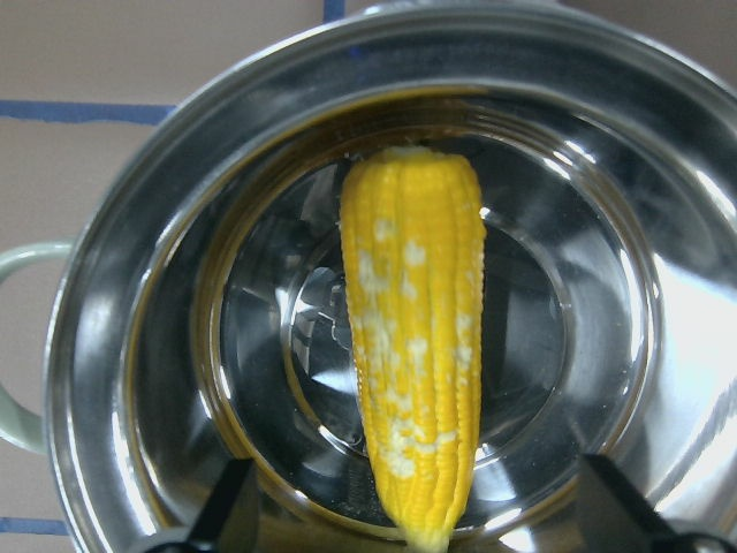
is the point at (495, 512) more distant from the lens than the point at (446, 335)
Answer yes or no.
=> Yes
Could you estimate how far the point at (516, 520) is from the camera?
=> Maybe 9.7 in.
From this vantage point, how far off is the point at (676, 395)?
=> 8.3 in from the camera.
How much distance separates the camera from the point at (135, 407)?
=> The camera is 6.9 in from the point at (135, 407).
